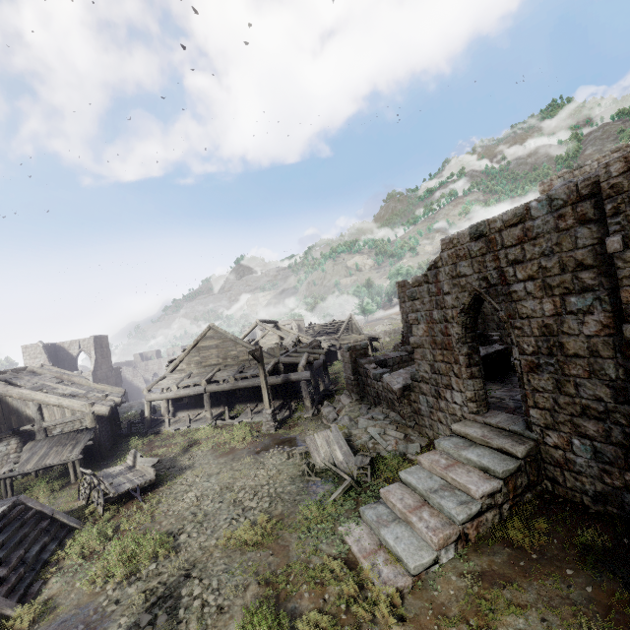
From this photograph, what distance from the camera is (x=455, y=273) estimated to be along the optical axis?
1010 cm

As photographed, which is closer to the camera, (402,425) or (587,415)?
(587,415)

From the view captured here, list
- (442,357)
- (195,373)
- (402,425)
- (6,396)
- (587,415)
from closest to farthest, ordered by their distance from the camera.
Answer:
(587,415) < (442,357) < (402,425) < (6,396) < (195,373)

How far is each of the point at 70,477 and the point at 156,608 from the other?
12213 millimetres

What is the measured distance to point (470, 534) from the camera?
7.43 meters

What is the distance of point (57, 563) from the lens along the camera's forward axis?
9.27 metres

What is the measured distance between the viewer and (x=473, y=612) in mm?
5984

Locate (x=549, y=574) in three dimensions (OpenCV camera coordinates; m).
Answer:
(4.59, 5.08, 6.16)

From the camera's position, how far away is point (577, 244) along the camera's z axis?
6773 millimetres

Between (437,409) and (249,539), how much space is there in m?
7.70

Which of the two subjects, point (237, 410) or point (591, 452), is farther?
point (237, 410)

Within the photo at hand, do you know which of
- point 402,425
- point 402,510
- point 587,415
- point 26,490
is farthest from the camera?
point 26,490

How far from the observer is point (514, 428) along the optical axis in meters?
8.87

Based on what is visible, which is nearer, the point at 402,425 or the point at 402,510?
the point at 402,510

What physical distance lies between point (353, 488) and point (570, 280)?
28.3 ft

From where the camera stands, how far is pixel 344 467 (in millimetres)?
11648

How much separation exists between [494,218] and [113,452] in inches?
866

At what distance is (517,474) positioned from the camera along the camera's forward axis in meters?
8.03

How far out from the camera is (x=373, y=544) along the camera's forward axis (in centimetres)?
793

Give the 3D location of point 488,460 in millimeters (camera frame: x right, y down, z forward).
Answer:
(4606, 3850, 8352)

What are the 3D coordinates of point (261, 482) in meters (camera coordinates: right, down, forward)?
(-2.05, 6.40, 12.02)

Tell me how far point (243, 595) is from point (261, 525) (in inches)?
91.4

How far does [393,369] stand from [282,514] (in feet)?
37.8
